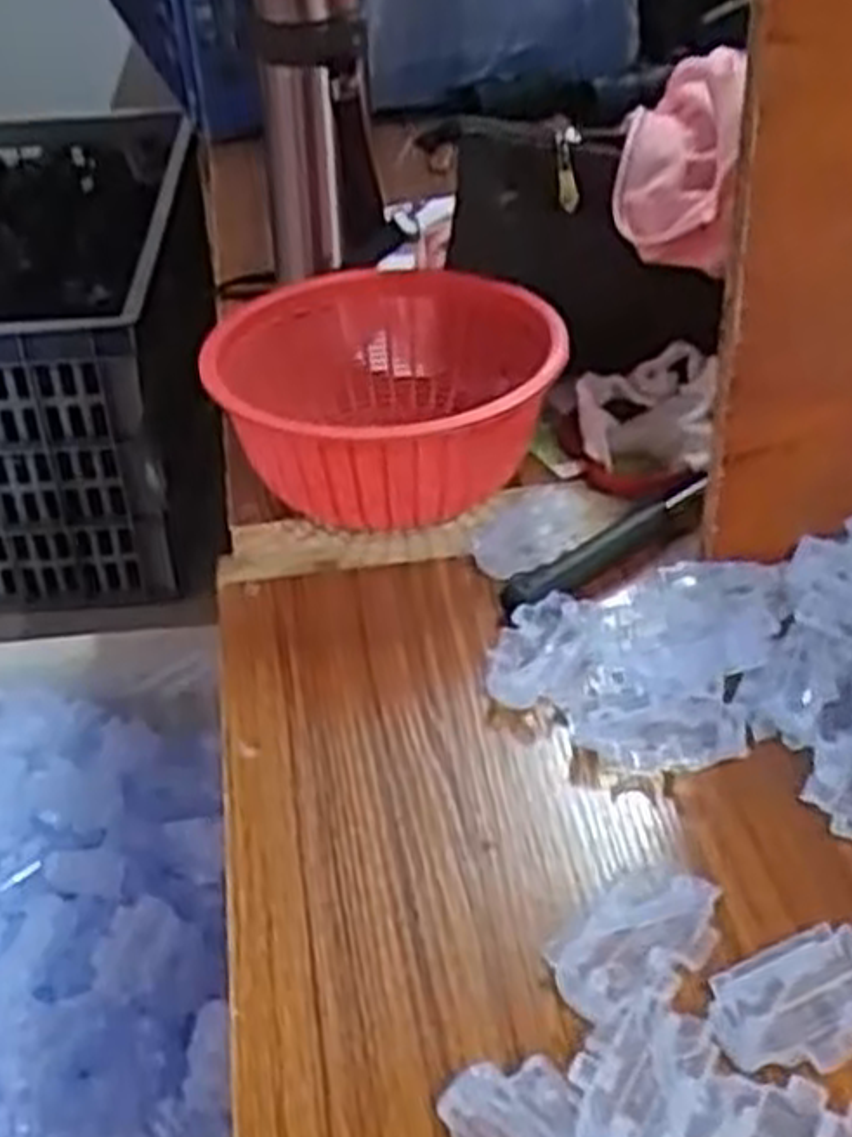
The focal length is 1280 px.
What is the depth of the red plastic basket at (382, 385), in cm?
69.5
